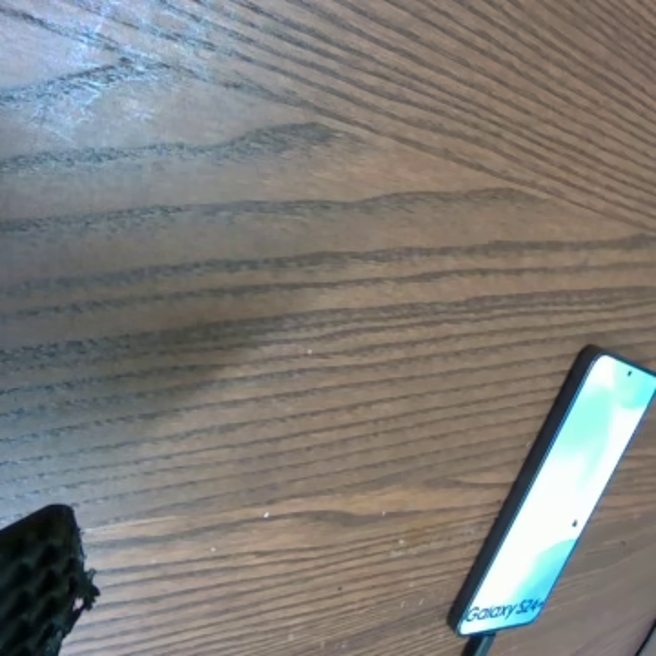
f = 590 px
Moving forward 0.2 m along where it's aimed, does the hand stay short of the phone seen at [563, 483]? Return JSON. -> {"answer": false}
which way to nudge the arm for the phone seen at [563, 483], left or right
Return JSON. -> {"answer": "right"}
